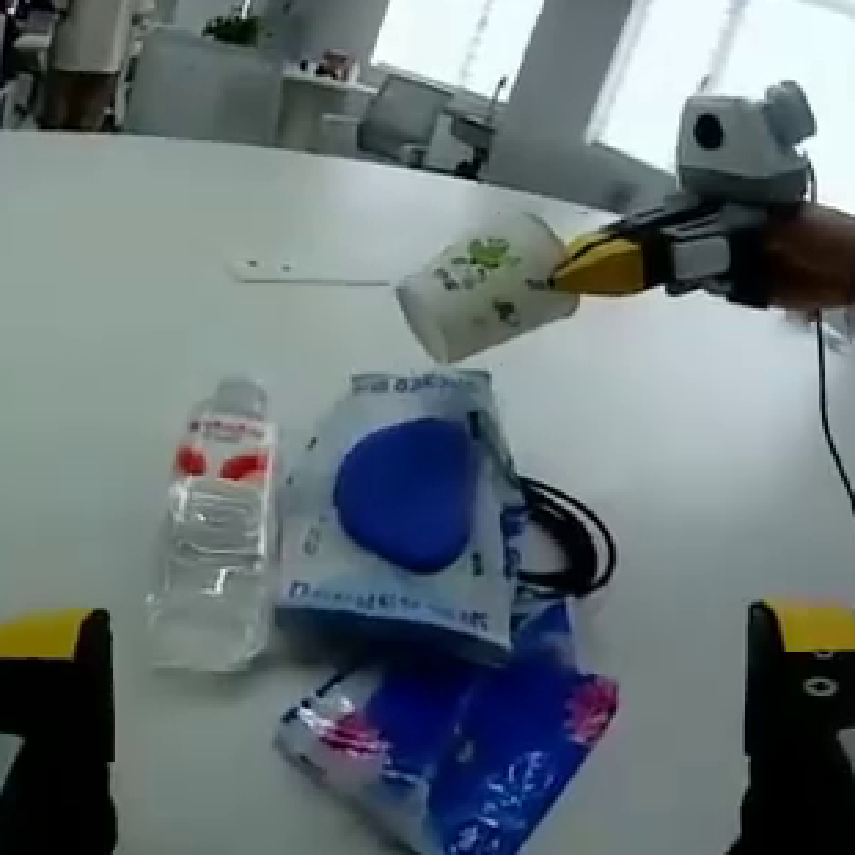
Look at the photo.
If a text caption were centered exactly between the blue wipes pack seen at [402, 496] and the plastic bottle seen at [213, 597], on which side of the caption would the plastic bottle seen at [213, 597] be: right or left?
Left.

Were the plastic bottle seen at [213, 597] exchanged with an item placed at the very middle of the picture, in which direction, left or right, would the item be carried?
Left.

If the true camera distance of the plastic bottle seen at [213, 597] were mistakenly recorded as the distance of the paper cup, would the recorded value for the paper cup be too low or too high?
Too low.

